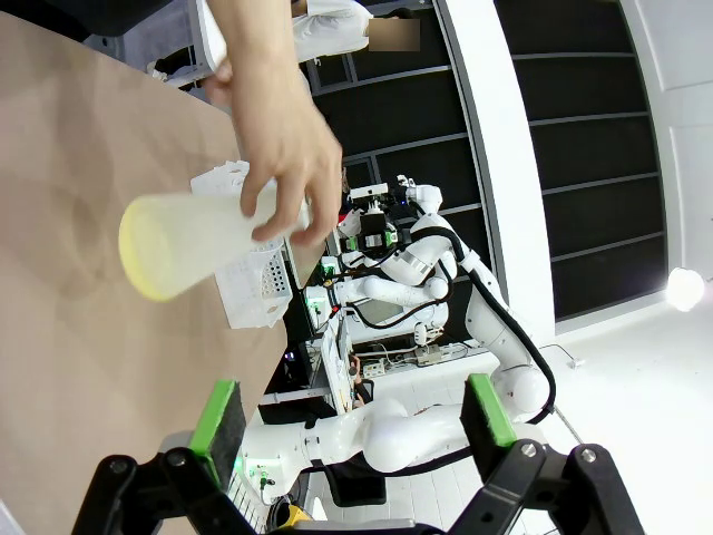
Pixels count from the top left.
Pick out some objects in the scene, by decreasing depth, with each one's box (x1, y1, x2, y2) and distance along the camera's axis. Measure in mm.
- black chair: [324, 461, 387, 507]; 2491 mm
- white chair: [167, 0, 226, 87]; 819 mm
- white plastic basket: [191, 162, 292, 329]; 651 mm

